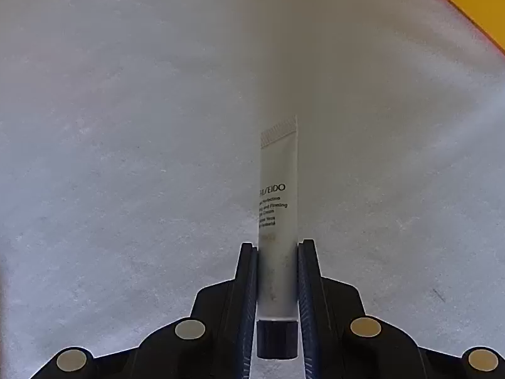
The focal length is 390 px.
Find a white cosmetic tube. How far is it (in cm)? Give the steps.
Location: (280, 216)
Edges: (258, 239), (298, 239)
Apparent span = 298 − 258 = 40 px
True span ≈ 1.3 cm
Depth = focal length × true span ÷ apparent span = 390 × 1.3 ÷ 40 = 12.7 cm
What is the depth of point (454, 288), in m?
0.131
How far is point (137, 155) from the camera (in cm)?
15.9
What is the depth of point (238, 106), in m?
0.164
